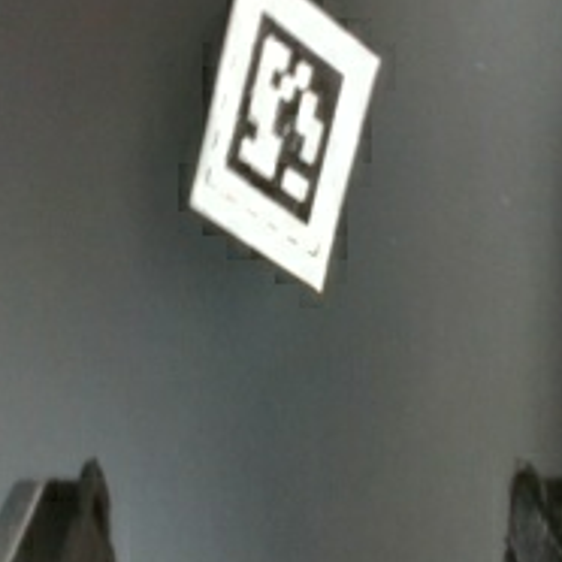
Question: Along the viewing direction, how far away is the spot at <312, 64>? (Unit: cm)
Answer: About 9.8 cm from the camera.

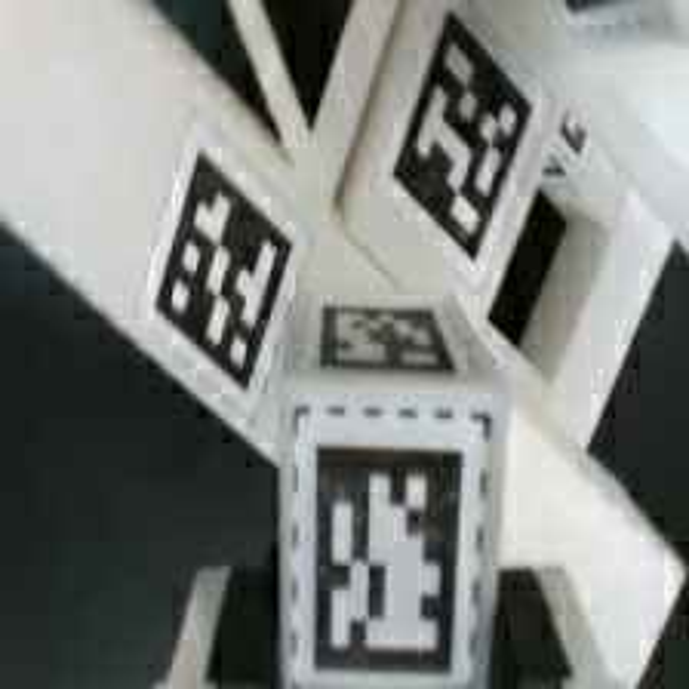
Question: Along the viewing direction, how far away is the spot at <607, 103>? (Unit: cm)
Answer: About 9.8 cm from the camera.

